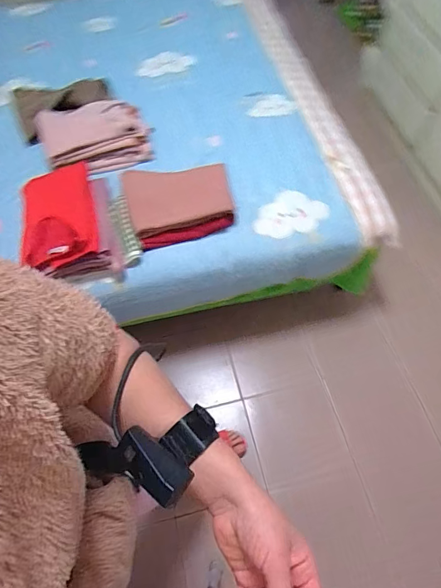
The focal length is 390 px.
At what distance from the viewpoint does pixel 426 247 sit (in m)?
1.660

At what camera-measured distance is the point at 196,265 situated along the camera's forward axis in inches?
41.92

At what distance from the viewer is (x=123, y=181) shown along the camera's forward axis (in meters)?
1.135

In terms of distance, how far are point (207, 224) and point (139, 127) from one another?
38.5 centimetres

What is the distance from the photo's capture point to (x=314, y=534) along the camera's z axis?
1.158m

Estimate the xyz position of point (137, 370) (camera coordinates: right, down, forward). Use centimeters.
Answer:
(-7.9, 7.2, 37.3)

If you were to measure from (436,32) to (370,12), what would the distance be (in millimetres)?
995

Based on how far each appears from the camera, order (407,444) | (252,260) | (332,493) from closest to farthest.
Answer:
(252,260), (332,493), (407,444)

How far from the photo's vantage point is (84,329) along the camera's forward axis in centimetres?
31.0

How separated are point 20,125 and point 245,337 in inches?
40.53

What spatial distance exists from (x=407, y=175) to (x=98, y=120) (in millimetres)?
1333

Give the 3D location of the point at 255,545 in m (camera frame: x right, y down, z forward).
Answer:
(0.028, 0.202, 0.314)

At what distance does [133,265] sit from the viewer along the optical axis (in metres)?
1.030

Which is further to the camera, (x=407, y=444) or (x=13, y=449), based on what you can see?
(x=407, y=444)

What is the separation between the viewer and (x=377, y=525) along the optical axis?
1.161 m

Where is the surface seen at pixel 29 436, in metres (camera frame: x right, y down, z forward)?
(-0.110, 0.082, 0.225)

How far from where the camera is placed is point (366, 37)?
2.208 meters

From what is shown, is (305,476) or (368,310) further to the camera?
(368,310)

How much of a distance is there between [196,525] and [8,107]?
4.705ft

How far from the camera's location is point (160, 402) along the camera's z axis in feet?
1.203

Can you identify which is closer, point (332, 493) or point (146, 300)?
point (146, 300)

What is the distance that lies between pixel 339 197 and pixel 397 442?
2.836ft

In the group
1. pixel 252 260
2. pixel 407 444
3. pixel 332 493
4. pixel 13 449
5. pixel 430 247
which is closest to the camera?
pixel 13 449
